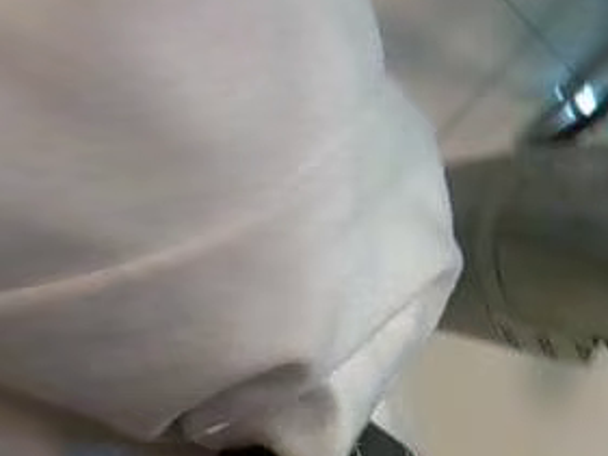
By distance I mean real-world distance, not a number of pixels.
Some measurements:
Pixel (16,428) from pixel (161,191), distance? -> Around 35 millimeters, point to point.
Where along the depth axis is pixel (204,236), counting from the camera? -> About 82 millimeters.
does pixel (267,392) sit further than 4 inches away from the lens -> No
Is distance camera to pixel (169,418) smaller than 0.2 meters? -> Yes
